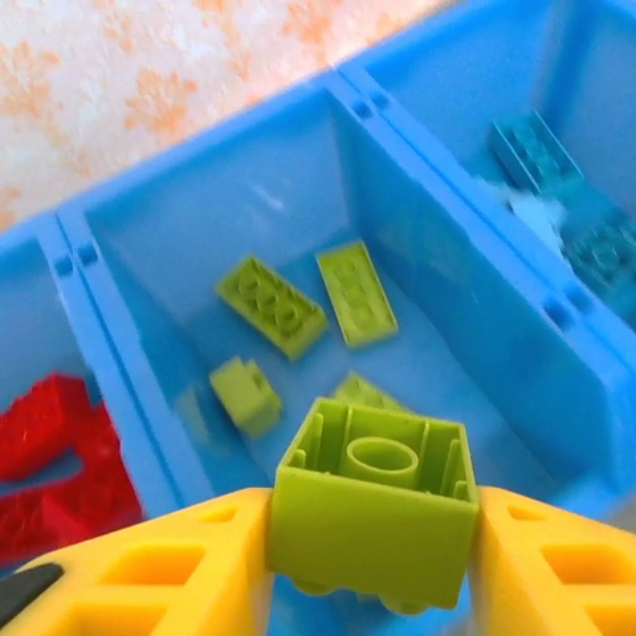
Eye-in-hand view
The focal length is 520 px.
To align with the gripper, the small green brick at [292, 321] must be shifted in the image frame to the right.
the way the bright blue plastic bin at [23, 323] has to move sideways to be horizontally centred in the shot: right.
